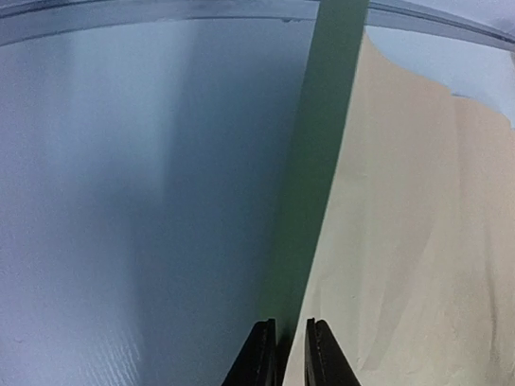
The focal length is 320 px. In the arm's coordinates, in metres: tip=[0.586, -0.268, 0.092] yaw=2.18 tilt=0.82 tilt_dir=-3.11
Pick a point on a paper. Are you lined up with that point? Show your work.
Paper: at (428, 283)
Spot straight below the gripper: (220, 292)
Gap right in the picture ≈ 0.168 m
Gap up in the picture ≈ -0.011 m, ignoring height (the point only appears above the landing spot because of the viewpoint)
Picture right, in the arm's axes = (cos(yaw), sin(yaw)) = (cos(2.18), sin(2.18)) = (-0.572, 0.820)
Picture up, in the arm's axes = (-sin(yaw), cos(yaw)) = (-0.820, -0.572)
Move = gap right × picture right + gap up × picture up = 0.168 × (-0.572, 0.820) + (-0.011) × (-0.820, -0.572) = (-0.087, 0.144) m
Target = tip + move = (0.586, -0.268) + (-0.087, 0.144) = (0.499, -0.124) m
Distance to move = √((-0.087)² + 0.144²) = 0.168 m
Lined up (within 0.02 m)? 0.168 ≥ 0.02, so no
